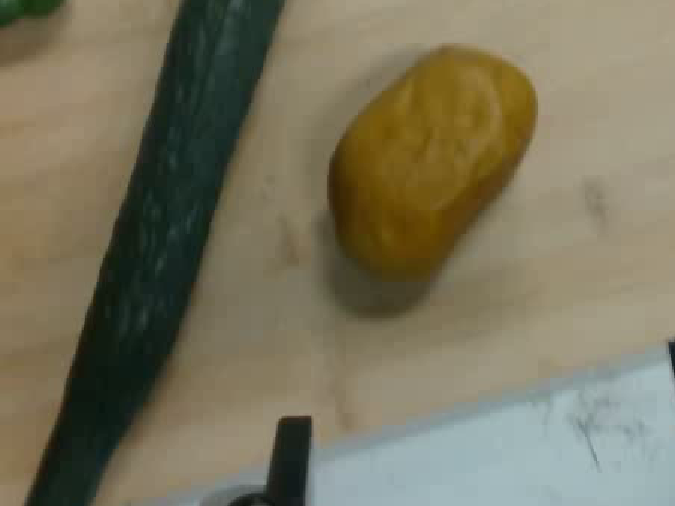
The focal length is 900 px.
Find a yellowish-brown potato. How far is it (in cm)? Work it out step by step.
Position in the image: (436, 147)
Endpoints: (347, 254), (503, 61)
Span in pixels = sqrt((503 - 347)^2 + (254 - 61)^2) = 248 px
Actual span: about 8.9 cm
Distance from the camera = focal length * actual span / span in pixels = 900 * 8.9 / 248 = 32.3 cm
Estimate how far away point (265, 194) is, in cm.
36.9
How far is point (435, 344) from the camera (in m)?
0.35
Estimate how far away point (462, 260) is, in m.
0.36
